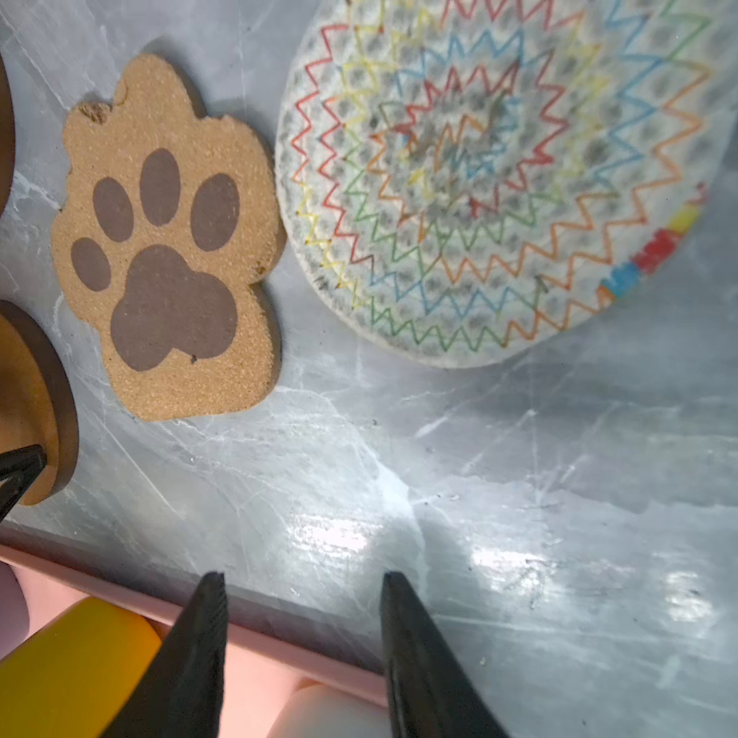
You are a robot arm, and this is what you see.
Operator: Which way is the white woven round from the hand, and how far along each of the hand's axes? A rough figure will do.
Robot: right 47 millimetres, up 82 millimetres, forward 47 millimetres
